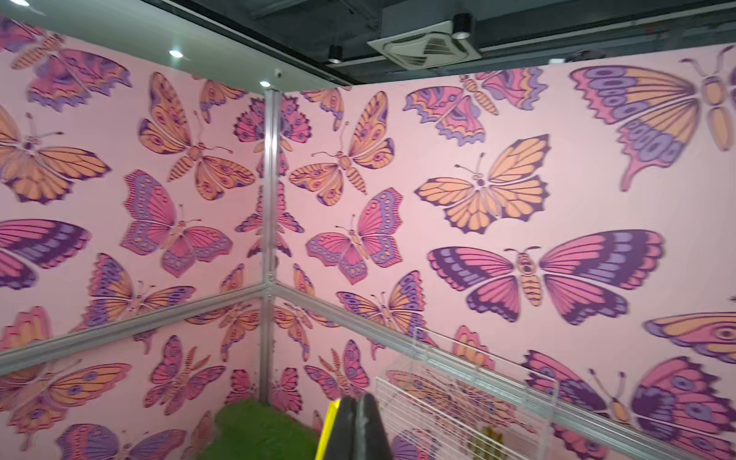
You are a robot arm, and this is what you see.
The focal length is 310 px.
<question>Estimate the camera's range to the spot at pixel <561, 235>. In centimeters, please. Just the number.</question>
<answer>54.5</answer>
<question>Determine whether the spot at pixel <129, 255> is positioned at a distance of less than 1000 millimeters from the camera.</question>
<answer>Yes</answer>
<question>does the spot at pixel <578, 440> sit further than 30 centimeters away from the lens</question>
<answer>Yes</answer>
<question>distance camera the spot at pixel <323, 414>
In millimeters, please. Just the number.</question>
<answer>899</answer>
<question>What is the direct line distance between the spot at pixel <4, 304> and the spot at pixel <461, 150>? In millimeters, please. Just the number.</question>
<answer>886</answer>
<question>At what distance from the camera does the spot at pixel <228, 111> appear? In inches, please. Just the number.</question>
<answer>32.2</answer>
